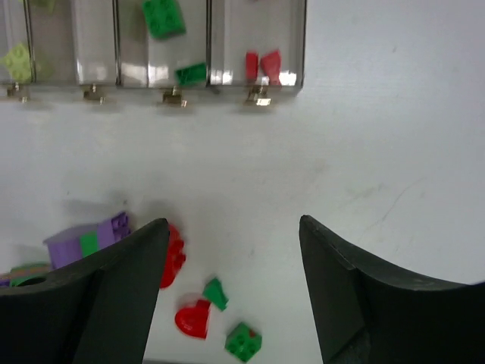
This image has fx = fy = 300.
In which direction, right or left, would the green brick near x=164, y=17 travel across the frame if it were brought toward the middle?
right
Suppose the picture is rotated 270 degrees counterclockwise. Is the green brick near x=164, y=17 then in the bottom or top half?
top
